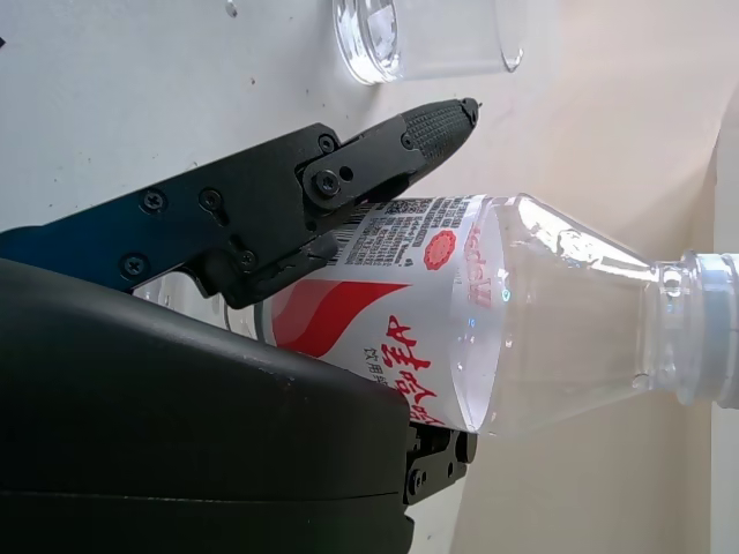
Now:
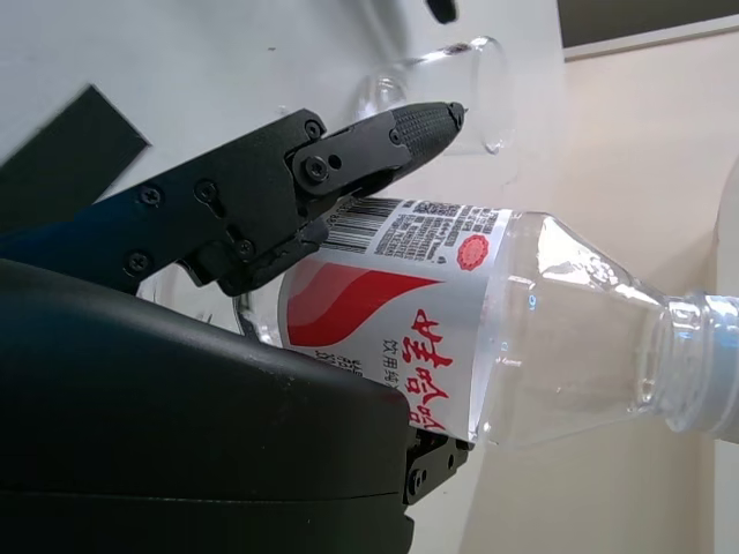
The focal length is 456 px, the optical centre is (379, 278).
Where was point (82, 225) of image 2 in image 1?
on the gripper
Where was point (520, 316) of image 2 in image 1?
moved
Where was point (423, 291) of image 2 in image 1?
moved
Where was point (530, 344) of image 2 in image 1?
moved
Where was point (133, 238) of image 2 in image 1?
on the gripper
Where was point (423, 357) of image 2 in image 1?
moved
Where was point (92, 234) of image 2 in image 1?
on the gripper
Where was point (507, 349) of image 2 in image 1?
moved
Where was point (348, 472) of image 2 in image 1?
on the gripper
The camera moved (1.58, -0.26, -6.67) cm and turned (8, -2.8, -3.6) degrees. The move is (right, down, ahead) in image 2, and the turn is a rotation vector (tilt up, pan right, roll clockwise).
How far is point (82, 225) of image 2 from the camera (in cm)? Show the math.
In image 1: it moves with the camera, so can't triangulate
Estimated depth ≈ 6.8 cm
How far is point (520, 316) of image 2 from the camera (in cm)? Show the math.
In image 1: it moved, so can't triangulate
Estimated depth ≈ 9.1 cm
